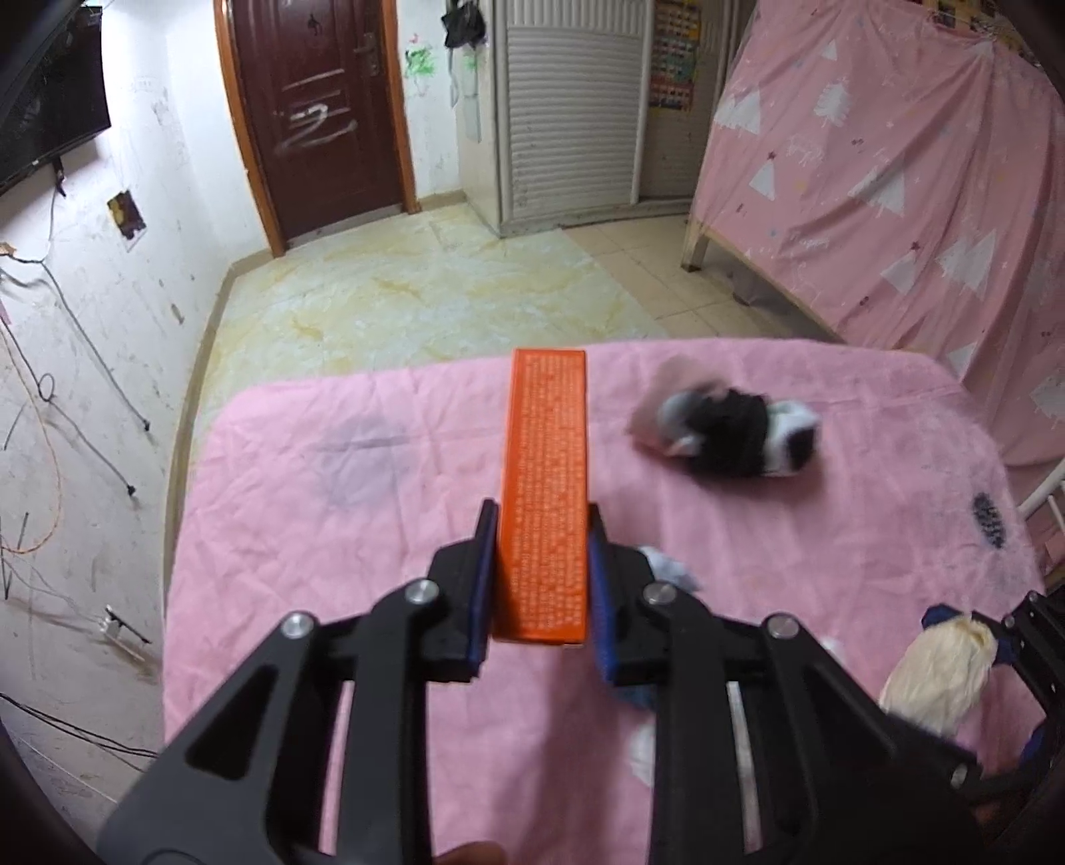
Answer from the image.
Depth-wise, the orange box or the pink table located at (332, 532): which comes first? Return JSON.
=> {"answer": "orange box"}
How far from the pink table is the orange box located at (546, 492) (centimetres)? Return JSON.
=> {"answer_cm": 11.1}
Determine the physical width of the orange box. I need it in centimetres. Return JSON.
=> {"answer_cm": 2.4}
